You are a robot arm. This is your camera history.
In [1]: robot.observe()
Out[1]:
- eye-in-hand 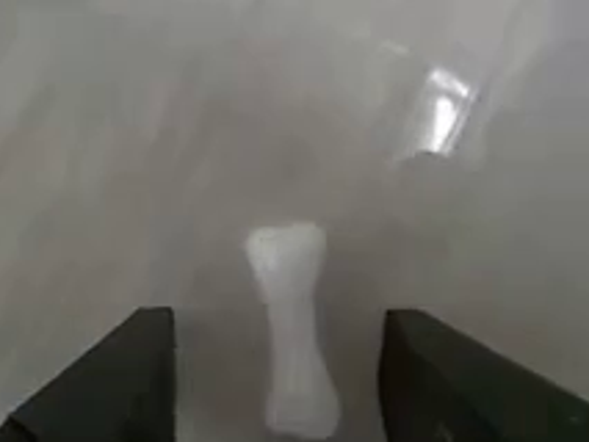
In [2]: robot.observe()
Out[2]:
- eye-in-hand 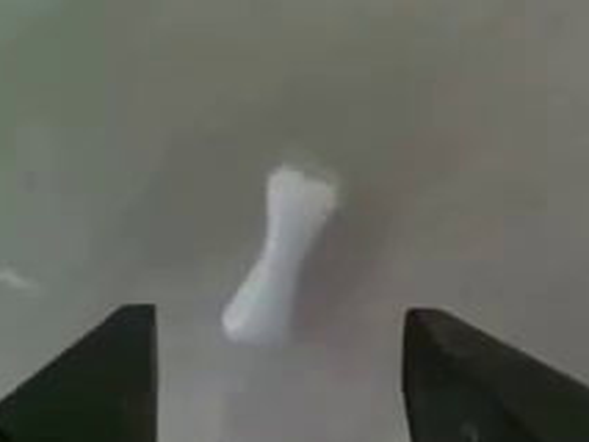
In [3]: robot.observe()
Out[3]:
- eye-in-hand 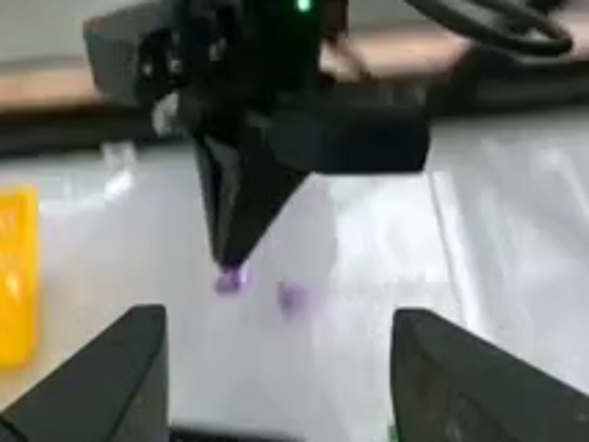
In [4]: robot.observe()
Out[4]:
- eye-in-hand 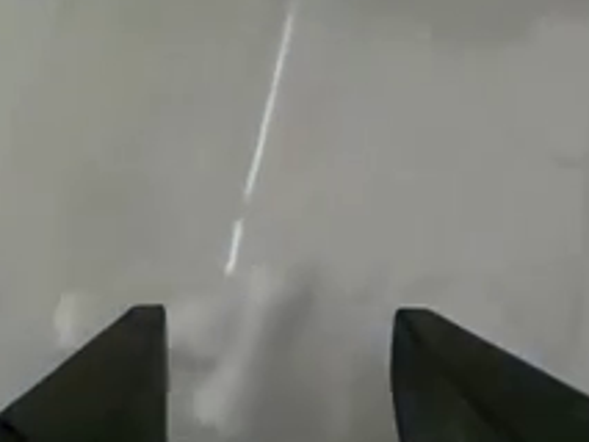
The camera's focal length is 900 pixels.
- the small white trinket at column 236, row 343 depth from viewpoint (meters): 0.126
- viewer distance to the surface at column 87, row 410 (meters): 0.075
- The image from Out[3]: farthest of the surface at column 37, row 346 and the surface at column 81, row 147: surface at column 81, row 147
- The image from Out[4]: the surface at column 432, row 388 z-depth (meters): 0.094
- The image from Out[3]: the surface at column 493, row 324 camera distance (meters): 0.496
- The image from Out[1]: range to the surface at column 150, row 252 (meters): 0.105
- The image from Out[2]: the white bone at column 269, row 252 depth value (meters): 0.125
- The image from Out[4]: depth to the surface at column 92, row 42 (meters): 0.143
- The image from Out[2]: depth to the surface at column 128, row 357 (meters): 0.088
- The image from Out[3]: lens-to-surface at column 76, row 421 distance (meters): 0.073
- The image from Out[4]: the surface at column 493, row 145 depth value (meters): 0.134
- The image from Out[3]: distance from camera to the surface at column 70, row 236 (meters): 0.597
